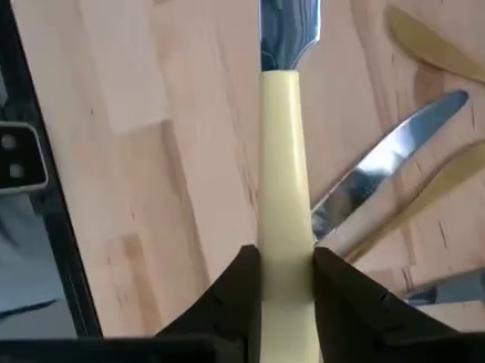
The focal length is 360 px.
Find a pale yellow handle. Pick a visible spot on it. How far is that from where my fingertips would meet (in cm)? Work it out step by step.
Where the fingertips would meet: pixel (290, 259), depth ≈ 10.9 cm
Pale yellow handle: pixel (289, 335), depth ≈ 9.7 cm
Forward = object depth - fingertip depth = 9.7 - 10.9 = -1.2 cm
Right of the fingertips ≈ -0.1 cm
Down from the fingertips ≈ 1.9 cm
Total distance = √(forward² + right² + down²) = √((-1.2)² + (-0.1)² + 1.9²) = 2.2 cm
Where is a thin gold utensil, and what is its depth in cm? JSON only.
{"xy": [424, 44], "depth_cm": 19.5}
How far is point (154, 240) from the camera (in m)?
0.25
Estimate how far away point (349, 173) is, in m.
0.21
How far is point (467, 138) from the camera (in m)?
0.20
